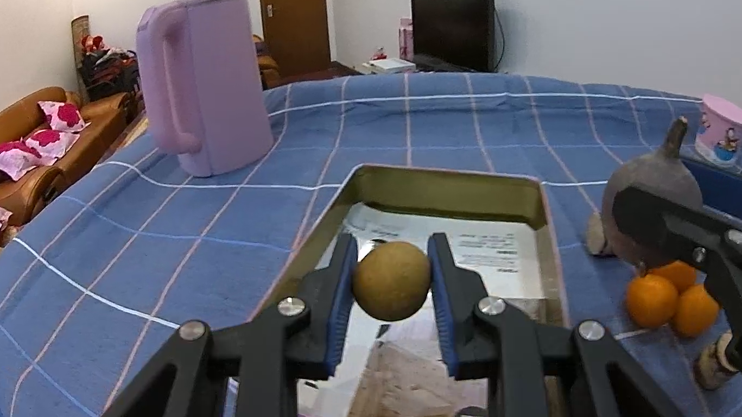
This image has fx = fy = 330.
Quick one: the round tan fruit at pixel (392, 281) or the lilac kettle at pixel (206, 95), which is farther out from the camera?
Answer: lilac kettle
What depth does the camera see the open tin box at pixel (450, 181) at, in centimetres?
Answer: 25.7
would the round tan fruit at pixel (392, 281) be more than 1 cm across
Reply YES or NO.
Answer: YES
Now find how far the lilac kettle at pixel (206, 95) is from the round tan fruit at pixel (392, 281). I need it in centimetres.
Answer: 32.8
